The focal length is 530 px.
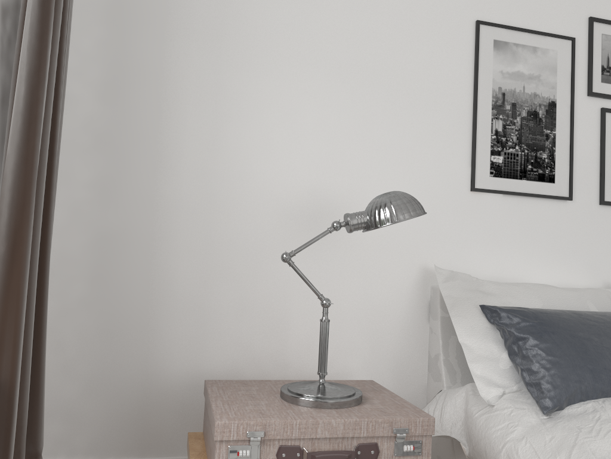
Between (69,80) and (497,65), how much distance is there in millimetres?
1891

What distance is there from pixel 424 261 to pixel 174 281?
1089 mm

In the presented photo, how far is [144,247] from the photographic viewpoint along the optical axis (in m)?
2.08

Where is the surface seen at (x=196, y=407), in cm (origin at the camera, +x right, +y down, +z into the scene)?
(-43, 70, 210)

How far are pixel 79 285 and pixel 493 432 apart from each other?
157 centimetres

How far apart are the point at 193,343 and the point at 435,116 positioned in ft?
4.78

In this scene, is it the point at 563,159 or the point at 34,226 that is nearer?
the point at 34,226

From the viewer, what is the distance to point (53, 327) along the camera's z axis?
1.99 m

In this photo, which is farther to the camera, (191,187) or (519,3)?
(519,3)

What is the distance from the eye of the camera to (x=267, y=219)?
221 cm

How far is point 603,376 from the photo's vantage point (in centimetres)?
176

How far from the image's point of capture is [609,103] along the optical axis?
2.66 metres

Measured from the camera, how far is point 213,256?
7.04ft

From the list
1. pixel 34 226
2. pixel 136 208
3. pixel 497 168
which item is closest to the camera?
pixel 34 226

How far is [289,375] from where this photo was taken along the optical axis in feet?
7.19

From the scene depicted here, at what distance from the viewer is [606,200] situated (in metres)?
2.62

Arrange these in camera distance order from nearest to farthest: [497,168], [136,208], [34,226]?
[34,226]
[136,208]
[497,168]

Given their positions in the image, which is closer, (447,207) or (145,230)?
(145,230)

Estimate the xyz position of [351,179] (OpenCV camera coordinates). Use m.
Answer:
(0.20, -0.22, 2.31)

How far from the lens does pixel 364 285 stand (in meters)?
2.29

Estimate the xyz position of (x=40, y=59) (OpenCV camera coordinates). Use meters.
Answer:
(-0.71, -0.45, 1.42)

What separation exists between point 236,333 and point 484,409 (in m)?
0.98

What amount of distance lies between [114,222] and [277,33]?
3.42ft
